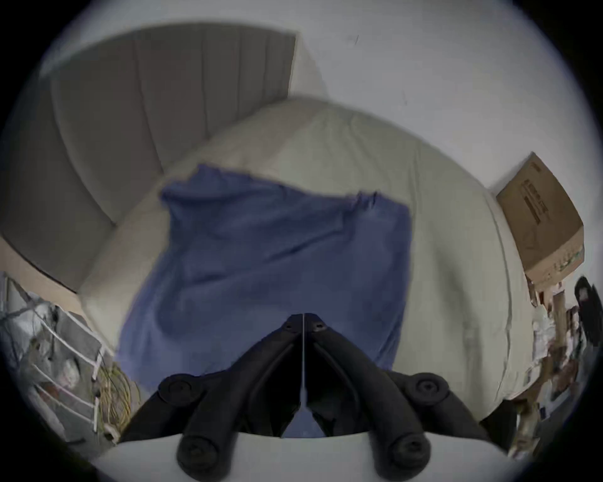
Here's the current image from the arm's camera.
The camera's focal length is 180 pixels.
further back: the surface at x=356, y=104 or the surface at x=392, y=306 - The surface at x=356, y=104
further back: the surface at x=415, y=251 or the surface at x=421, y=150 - The surface at x=421, y=150
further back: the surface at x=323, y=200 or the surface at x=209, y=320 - The surface at x=323, y=200
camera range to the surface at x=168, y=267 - 7.7 inches
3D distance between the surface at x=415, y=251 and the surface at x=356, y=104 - 27.0 inches
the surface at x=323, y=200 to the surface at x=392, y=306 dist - 7.4 inches
